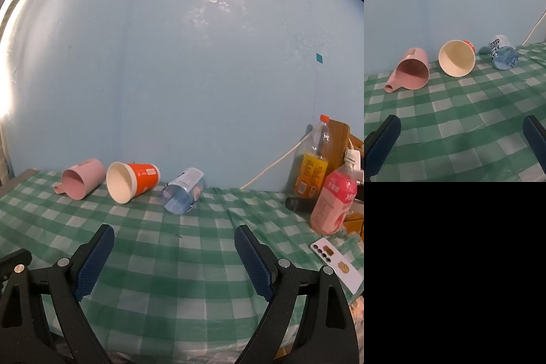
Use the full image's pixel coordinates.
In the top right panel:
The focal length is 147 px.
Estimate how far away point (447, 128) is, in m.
0.220
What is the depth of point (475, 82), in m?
0.332
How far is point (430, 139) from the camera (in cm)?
20.1
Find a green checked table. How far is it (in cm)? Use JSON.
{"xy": [462, 115], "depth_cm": 24.6}
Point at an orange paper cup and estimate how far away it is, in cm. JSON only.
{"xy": [457, 61], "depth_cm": 38.8}
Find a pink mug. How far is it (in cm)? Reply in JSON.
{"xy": [412, 73], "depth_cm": 36.1}
